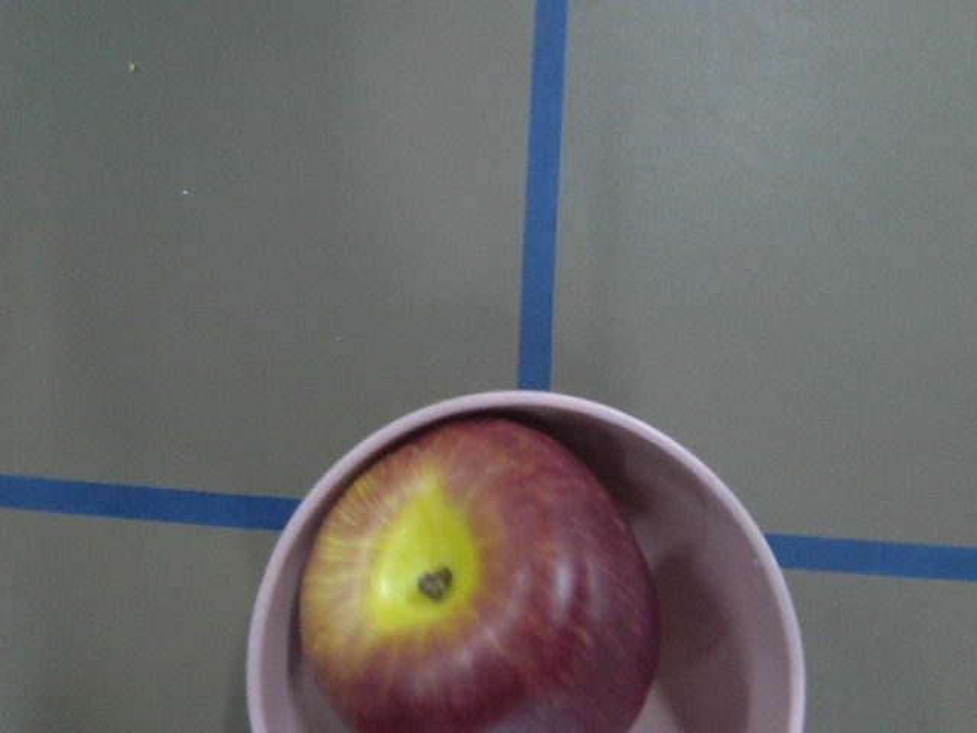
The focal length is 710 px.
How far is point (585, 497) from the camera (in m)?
0.162
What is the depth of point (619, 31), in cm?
22.2
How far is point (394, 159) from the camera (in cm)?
22.0
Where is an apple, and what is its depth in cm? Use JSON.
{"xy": [477, 594], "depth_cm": 14.7}
